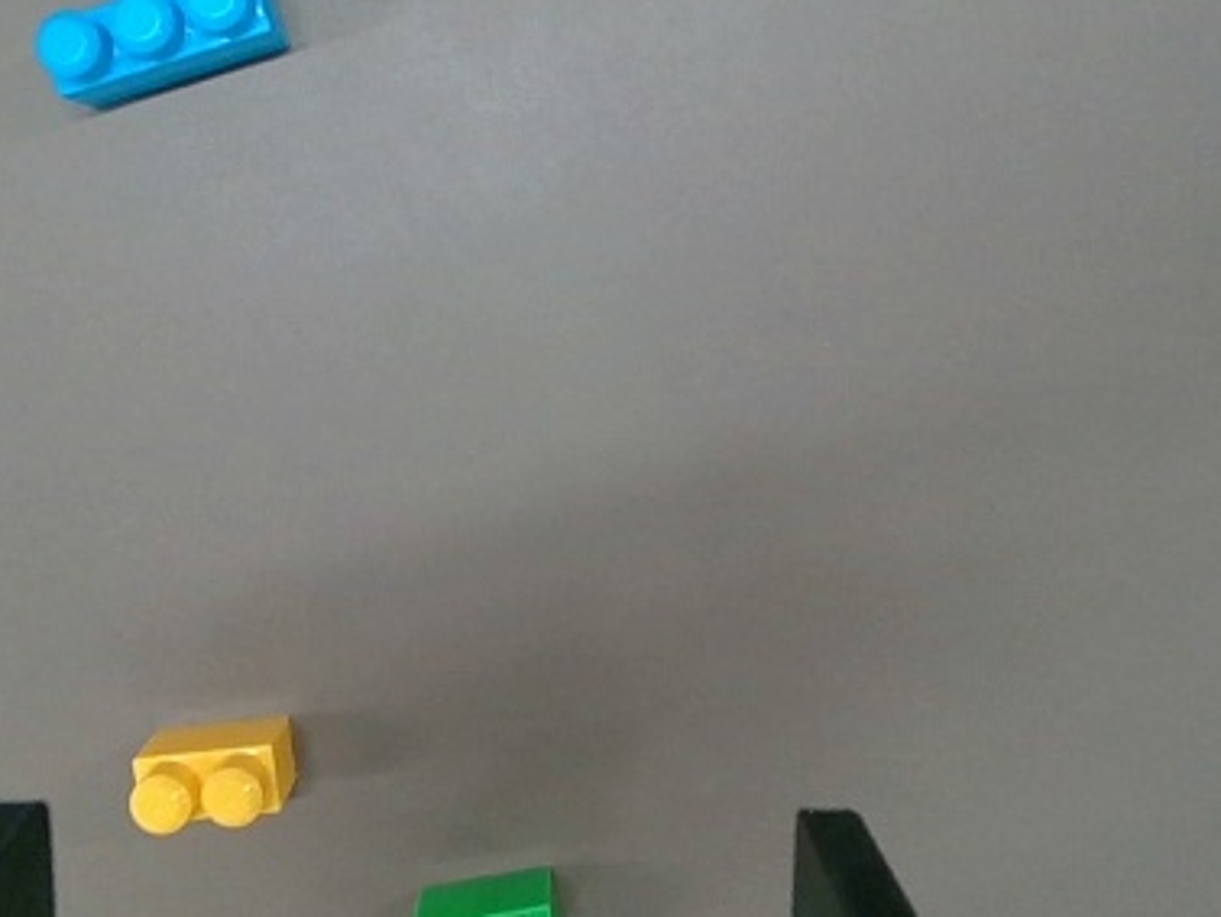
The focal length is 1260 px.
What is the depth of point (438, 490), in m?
0.57
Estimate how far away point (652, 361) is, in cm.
56.6
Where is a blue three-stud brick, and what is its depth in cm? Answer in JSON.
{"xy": [163, 37], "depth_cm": 51.8}
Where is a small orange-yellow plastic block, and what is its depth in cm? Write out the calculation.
Location: (228, 776)
Endpoints: (134, 786), (292, 767)
Span in the image = √((292 - 134)² + (786 - 767)²) = 159 px
Actual span ≈ 6.7 cm
Distance from the camera = focal length × actual span / span in the image = 1260 × 6.7 / 159 = 53.1 cm
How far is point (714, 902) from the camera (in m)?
0.58
